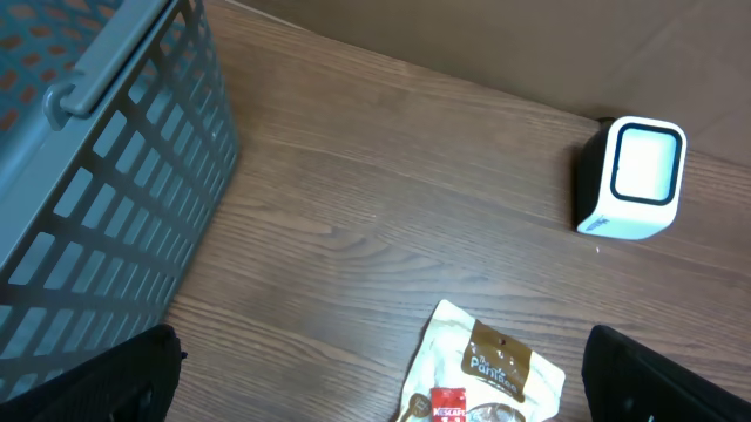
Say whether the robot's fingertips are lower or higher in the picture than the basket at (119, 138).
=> The robot's fingertips are lower in the picture.
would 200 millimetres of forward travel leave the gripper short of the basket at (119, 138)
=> No
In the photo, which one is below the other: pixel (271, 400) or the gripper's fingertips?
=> In the photo, pixel (271, 400) is below the gripper's fingertips.
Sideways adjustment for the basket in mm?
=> My estimate is 145 millimetres left.
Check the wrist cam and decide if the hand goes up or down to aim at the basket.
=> The gripper should go up.
